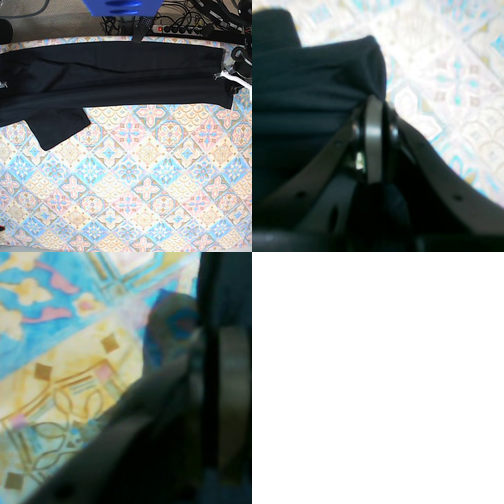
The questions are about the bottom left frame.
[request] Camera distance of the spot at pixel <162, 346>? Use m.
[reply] 0.192
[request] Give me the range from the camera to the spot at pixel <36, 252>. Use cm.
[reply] 19.6
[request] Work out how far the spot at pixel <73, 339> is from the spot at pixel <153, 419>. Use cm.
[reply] 11.7
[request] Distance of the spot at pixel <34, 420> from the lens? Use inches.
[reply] 7.6
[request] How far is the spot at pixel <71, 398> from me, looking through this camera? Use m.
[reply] 0.193
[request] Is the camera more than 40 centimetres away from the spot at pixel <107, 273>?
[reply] no
